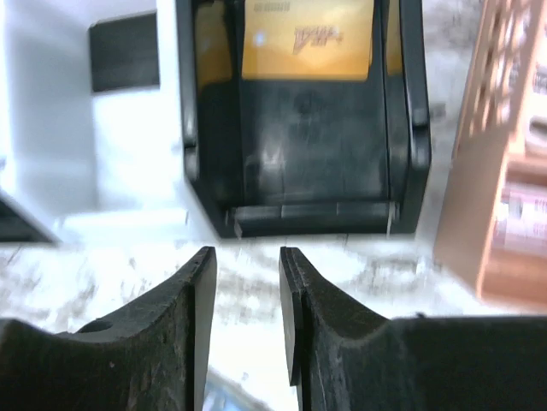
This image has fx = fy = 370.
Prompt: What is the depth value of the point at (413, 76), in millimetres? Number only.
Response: 168

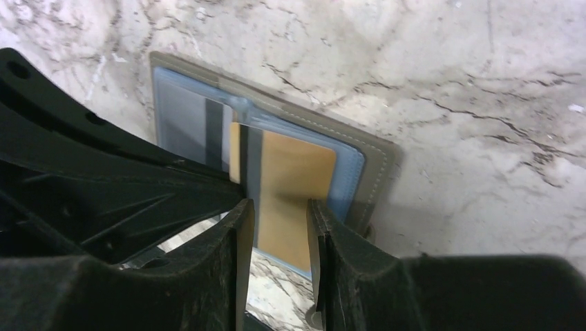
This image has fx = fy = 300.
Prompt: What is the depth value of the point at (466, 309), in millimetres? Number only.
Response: 31

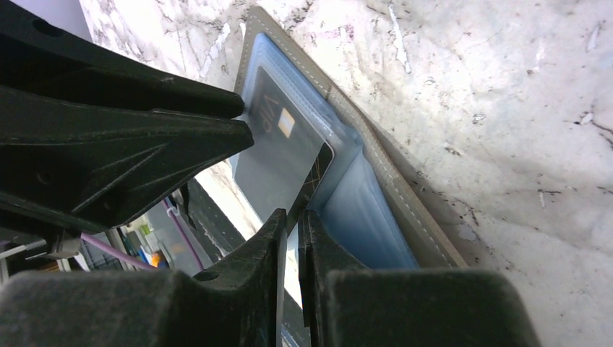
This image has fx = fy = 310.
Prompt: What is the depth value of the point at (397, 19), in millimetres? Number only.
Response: 91

